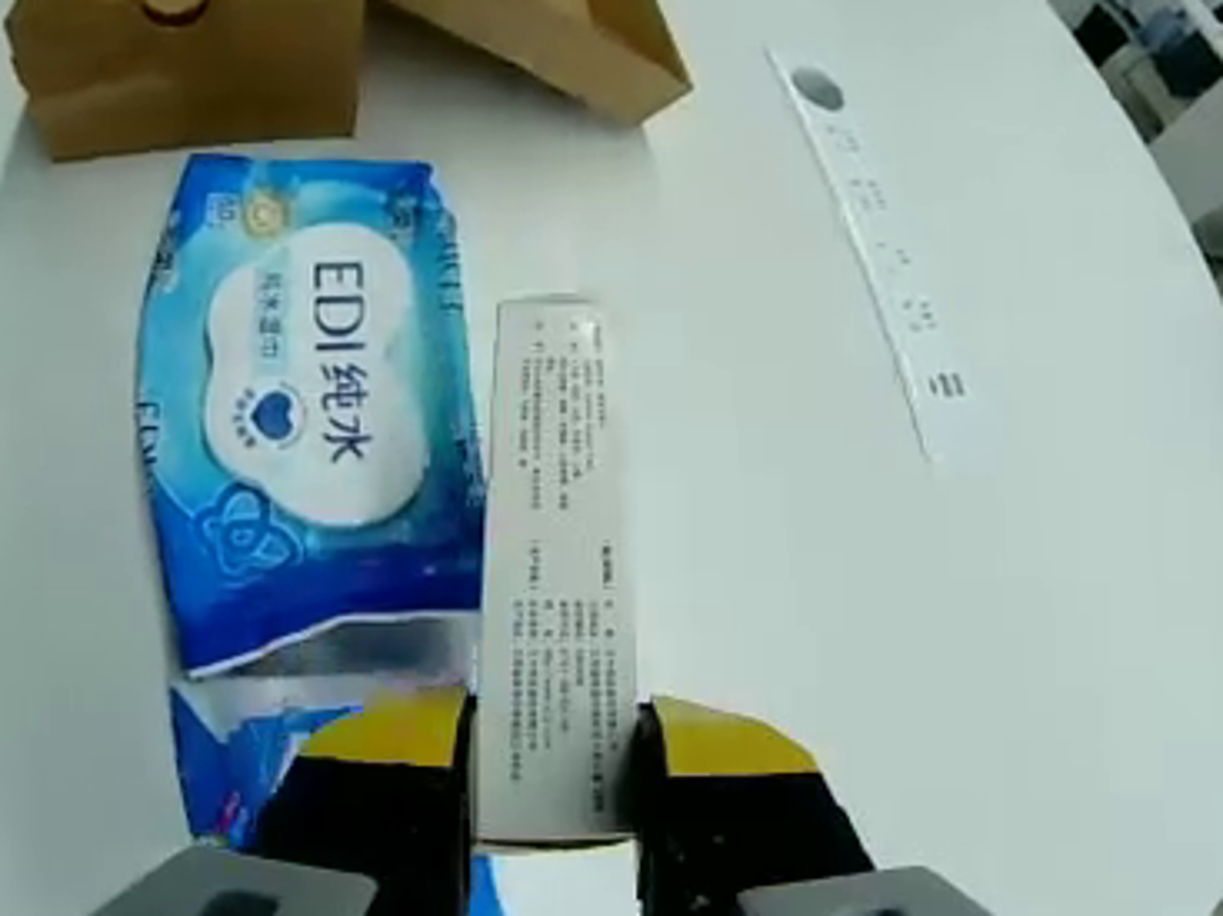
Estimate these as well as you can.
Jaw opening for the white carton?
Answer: 0.025 m.
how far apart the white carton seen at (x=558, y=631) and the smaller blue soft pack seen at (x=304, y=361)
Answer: 0.145 m.
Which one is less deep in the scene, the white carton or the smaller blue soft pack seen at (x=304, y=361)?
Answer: The white carton.
